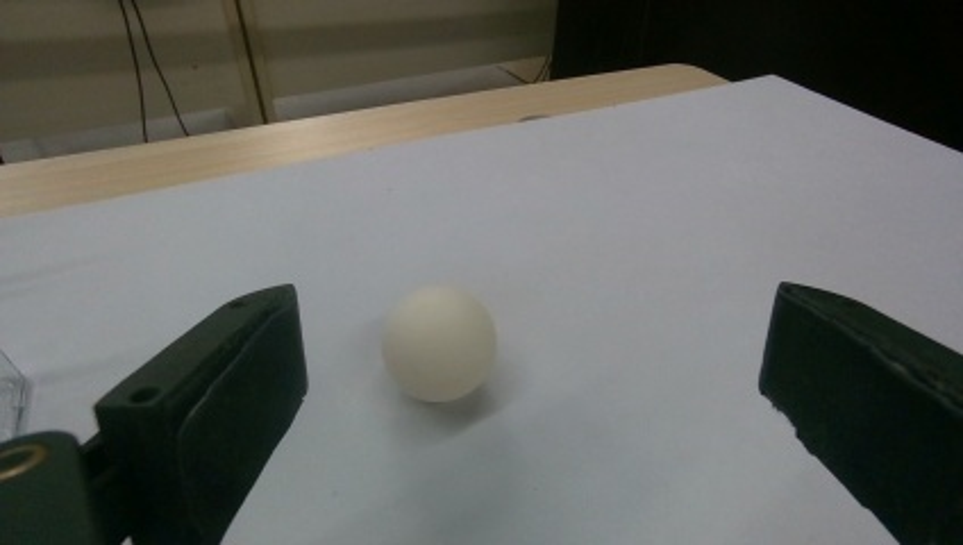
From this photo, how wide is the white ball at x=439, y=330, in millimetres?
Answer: 38 mm
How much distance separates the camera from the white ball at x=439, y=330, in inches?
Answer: 6.2 in
